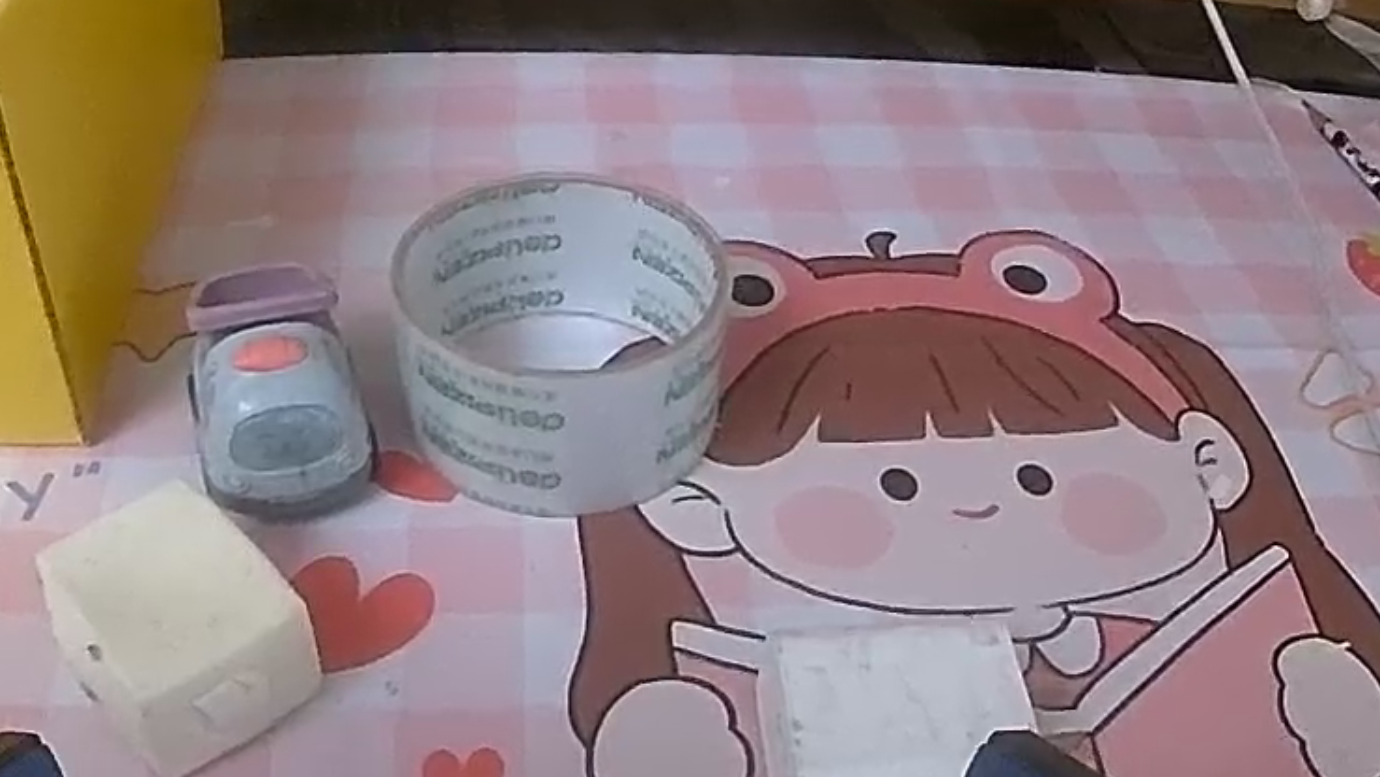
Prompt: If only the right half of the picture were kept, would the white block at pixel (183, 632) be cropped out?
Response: yes

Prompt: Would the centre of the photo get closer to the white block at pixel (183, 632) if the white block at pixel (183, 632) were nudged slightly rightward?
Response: yes

